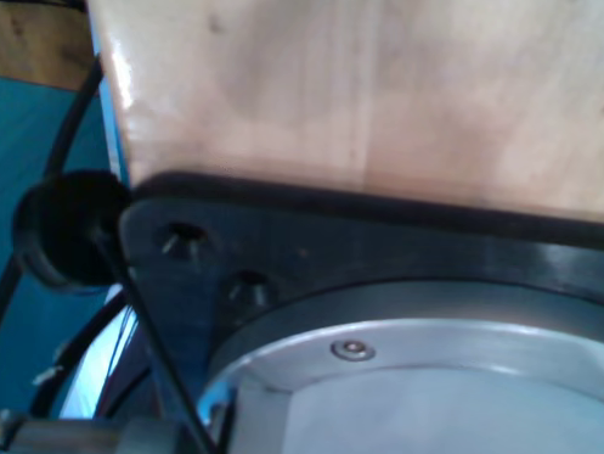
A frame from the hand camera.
Camera-to-point at 344,265 range?
Roughly 13.6 centimeters from the viewpoint.
Camera-to-point at 137,253 range?
Roughly 14.4 centimeters from the viewpoint.
Camera-to-point at 148,133 range?
Roughly 12.6 centimeters from the viewpoint.
Camera-to-point at 506,67 range?
Roughly 10.6 centimeters from the viewpoint.
Camera-to-point at 221,415 range?
Roughly 15.2 centimeters from the viewpoint.
Camera-to-point at 432,420 range?
Roughly 13.1 centimeters from the viewpoint.
